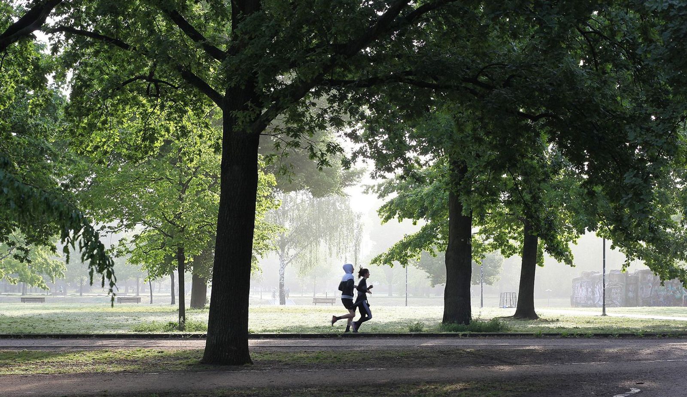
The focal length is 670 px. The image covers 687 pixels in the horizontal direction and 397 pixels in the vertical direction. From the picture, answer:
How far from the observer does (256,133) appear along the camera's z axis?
11.0m

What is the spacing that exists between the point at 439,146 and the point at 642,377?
9.12 m

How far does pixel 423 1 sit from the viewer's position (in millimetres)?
12016

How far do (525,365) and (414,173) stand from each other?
5929 millimetres

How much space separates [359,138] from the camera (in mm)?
14398

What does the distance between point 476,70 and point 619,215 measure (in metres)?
4.00

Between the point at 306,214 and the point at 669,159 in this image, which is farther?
the point at 306,214

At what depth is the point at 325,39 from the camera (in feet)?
33.8

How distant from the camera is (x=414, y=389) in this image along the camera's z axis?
8.52 meters

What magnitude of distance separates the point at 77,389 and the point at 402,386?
4046 mm

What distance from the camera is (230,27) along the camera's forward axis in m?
15.3

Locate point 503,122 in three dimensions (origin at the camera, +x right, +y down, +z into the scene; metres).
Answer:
(2.59, -1.23, 10.90)

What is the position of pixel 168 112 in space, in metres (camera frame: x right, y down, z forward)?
(-4.02, -1.96, 15.48)

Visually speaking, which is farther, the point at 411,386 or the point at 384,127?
the point at 384,127

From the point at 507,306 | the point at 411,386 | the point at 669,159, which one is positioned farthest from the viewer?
the point at 507,306

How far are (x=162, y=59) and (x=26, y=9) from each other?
4.88 metres

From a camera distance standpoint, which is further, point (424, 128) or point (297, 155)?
point (297, 155)

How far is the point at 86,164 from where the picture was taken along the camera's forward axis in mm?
20016

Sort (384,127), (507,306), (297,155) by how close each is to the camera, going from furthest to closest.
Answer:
(507,306) > (297,155) > (384,127)

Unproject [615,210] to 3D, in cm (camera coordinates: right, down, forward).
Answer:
(510, 22, 1263)

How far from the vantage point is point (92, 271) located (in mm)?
4934

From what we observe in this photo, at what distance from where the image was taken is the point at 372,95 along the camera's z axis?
12.0m

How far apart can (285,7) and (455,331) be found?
1072 cm
